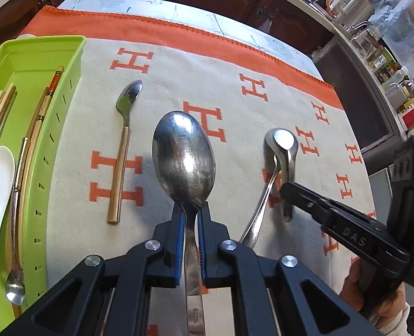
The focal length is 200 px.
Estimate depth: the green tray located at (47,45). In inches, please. 4.9 in
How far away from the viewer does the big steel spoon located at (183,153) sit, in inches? 4.8 in
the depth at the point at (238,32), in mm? 349 mm
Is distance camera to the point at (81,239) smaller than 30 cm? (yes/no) Yes
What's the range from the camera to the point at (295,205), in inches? 7.0 in
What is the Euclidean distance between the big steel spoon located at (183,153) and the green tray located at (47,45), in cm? 19.4 cm
